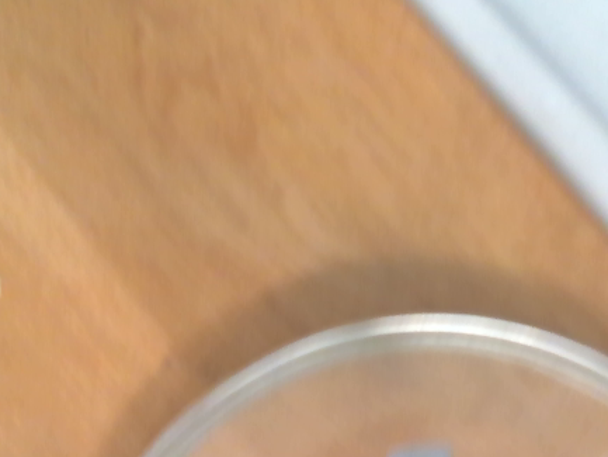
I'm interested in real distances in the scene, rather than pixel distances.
**Question:** What's the distance between the spot at (x=107, y=16) and the spot at (x=458, y=89)?
**Answer:** ~90 mm

**Question:** what depth is the spot at (x=83, y=270) at
**Answer:** ~205 mm

**Question:** Looking at this photo, what's the depth of the spot at (x=458, y=89)?
**Answer:** ~213 mm

**Question:** Distance, the spot at (x=360, y=45) to the spot at (x=83, y=270)?
**Answer:** ~87 mm

**Question:** What's the z-distance of the spot at (x=399, y=177) from the camera?
**Answer:** ~209 mm

**Question:** Find the distance between the spot at (x=6, y=78) and the camera.
**Answer:** ~215 mm

